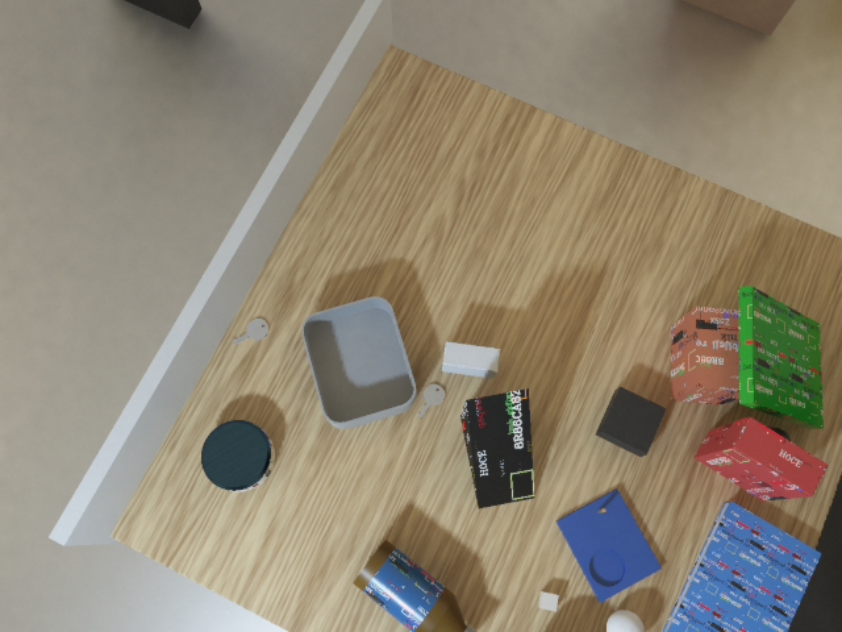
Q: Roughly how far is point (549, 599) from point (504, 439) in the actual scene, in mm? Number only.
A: 198
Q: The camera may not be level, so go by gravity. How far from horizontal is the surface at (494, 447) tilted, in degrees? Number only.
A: 49
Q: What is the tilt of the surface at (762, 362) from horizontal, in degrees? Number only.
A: 41
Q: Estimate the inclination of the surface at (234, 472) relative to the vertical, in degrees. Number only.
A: 90
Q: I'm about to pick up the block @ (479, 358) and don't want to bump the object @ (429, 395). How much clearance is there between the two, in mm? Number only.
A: 19
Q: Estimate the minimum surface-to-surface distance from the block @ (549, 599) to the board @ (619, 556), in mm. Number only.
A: 41
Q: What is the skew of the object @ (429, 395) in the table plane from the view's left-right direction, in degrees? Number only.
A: 54
